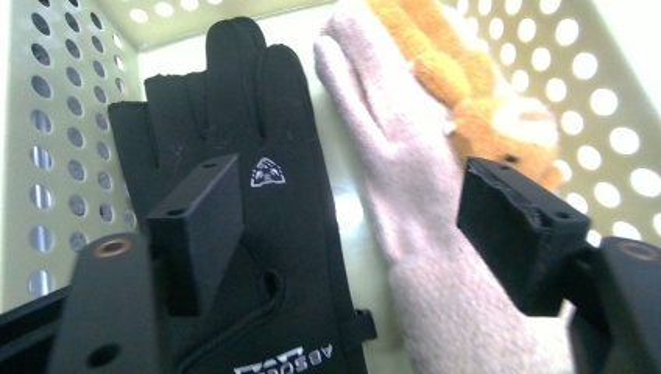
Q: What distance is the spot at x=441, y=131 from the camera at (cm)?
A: Around 13.6 cm.
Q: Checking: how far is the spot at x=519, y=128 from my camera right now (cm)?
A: Around 12.3 cm.
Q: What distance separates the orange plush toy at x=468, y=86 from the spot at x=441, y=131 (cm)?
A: Around 2.6 cm.
